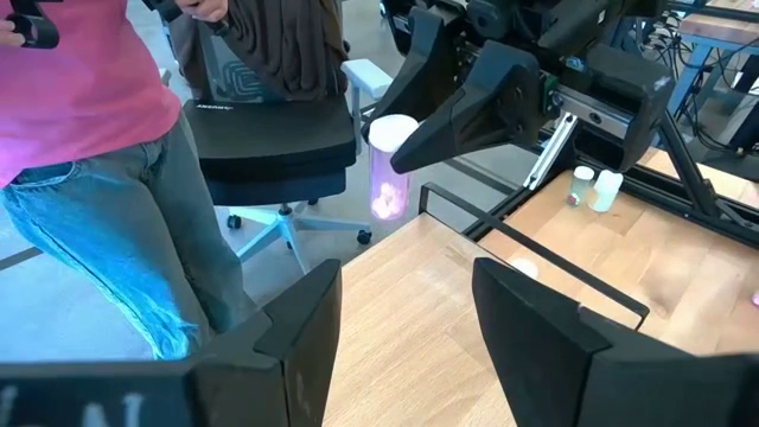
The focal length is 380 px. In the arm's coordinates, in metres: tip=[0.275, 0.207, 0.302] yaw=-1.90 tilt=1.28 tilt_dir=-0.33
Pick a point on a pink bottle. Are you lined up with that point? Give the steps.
Pink bottle: pixel (391, 129)
Going straight down, the gripper lands: below the picture
Error right in the picture: about -0.003 m
Error up in the picture: about 0.111 m
Picture right, in the arm's axes = (cos(yaw), sin(yaw)) = (cos(-1.90), sin(-1.90)) = (-0.323, -0.946)
Picture up, in the arm's axes = (-sin(yaw), cos(yaw)) = (0.946, -0.323)
Move = error right * picture right + error up * picture up = -0.003 * (-0.323, -0.946) + 0.111 * (0.946, -0.323) = (0.106, -0.033) m
Goal = tip + move = (0.275, 0.207) + (0.106, -0.033) = (0.381, 0.174) m
Length of the move = sqrt(0.106^2 + (-0.033)^2) = 0.111 m
Lined up (within 0.02 m)? 0.111 >= 0.02, so no
